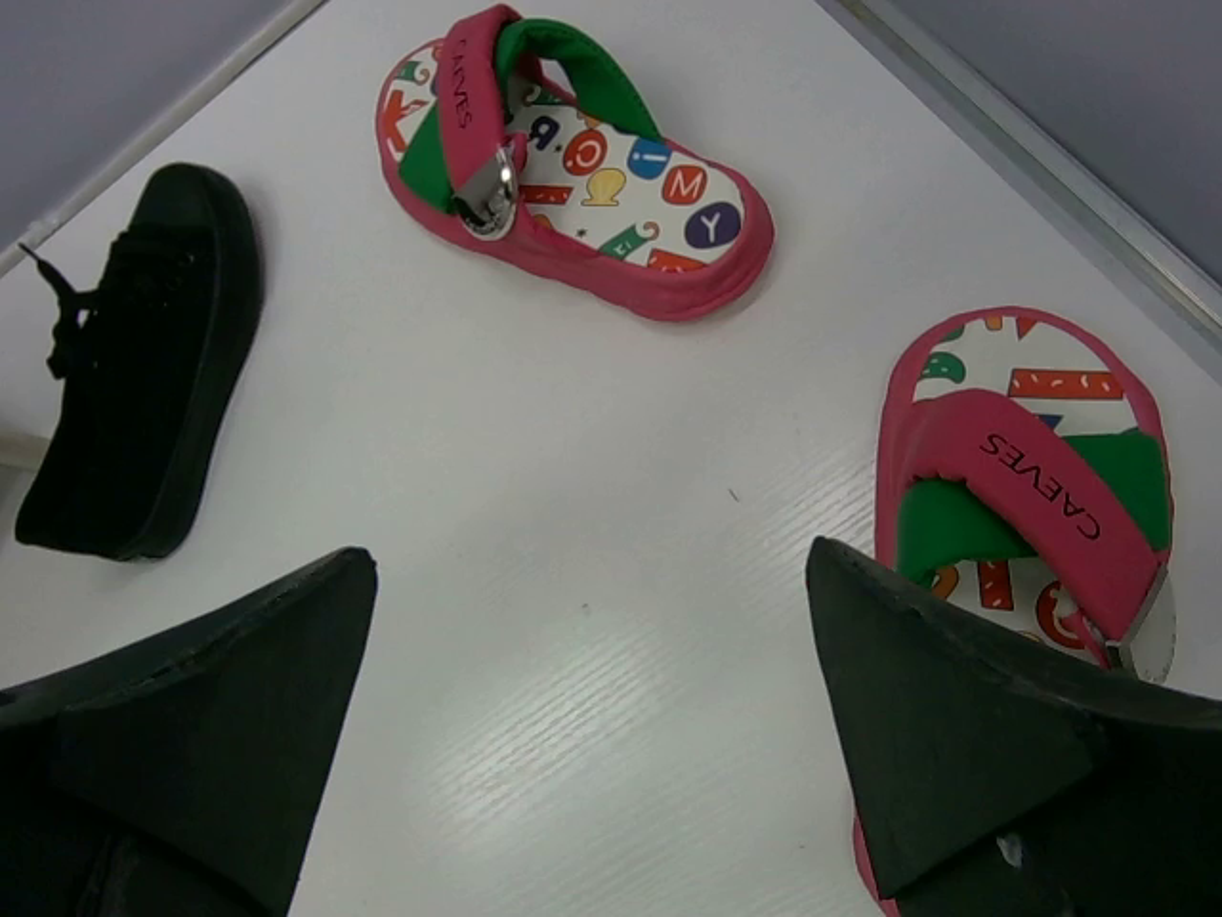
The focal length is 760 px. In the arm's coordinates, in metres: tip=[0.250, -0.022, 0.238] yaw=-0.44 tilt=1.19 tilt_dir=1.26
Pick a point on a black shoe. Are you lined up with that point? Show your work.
Black shoe: pixel (144, 354)
Where the gripper would land if it went straight down: (749, 635)
Error right in the picture ≈ -0.326 m
Error up in the picture ≈ 0.162 m
Picture right, in the arm's axes = (cos(yaw), sin(yaw)) = (cos(-0.44), sin(-0.44)) = (0.905, -0.426)
Picture up, in the arm's axes = (-sin(yaw), cos(yaw)) = (0.426, 0.905)
Move = error right × picture right + error up × picture up = -0.326 × (0.905, -0.426) + 0.162 × (0.426, 0.905) = (-0.226, 0.285) m
New position = tip + move = (0.250, -0.022) + (-0.226, 0.285) = (0.024, 0.263) m
Length of the move = √((-0.226)² + 0.285²) = 0.364 m
Lined up (within 0.02 m)? 0.364 ≥ 0.02, so no
